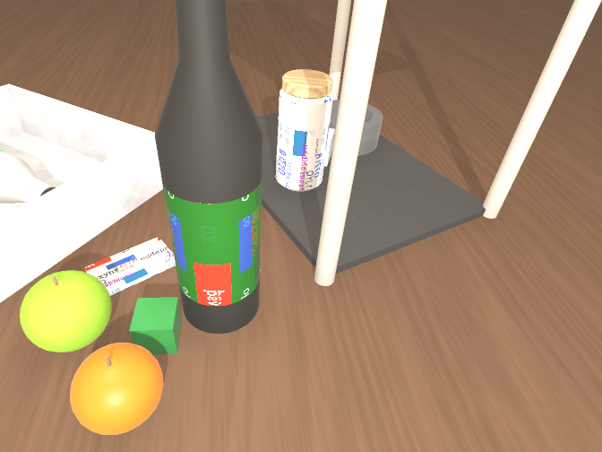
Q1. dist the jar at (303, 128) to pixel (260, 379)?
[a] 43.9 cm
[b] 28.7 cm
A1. b

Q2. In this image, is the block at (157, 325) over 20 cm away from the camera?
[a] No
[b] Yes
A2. b

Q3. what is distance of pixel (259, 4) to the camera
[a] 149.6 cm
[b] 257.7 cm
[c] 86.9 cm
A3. a

